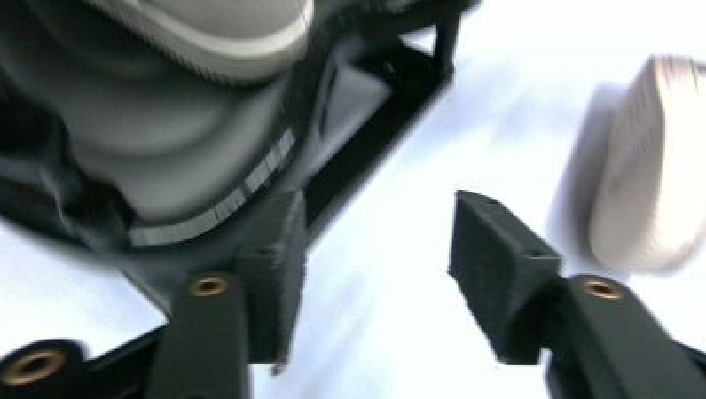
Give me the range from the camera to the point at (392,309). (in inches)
Approximately 8.4 in.
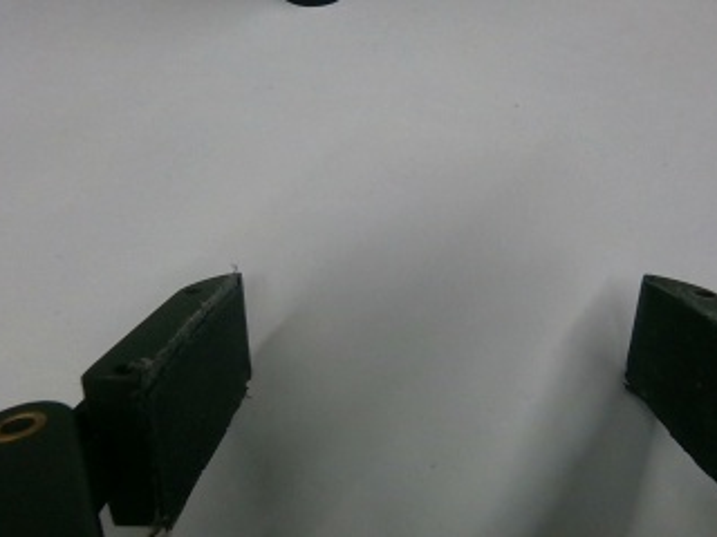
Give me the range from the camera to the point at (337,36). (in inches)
Approximately 6.4 in.
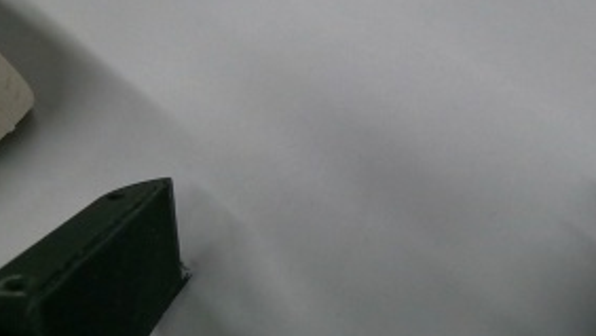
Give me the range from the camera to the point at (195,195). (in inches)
Approximately 4.3 in.
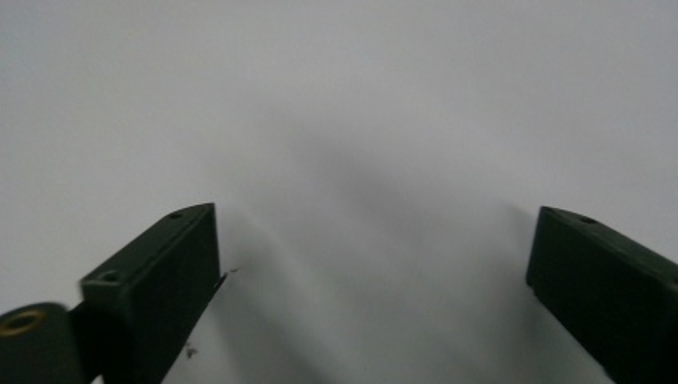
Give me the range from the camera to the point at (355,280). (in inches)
Approximately 4.1 in.
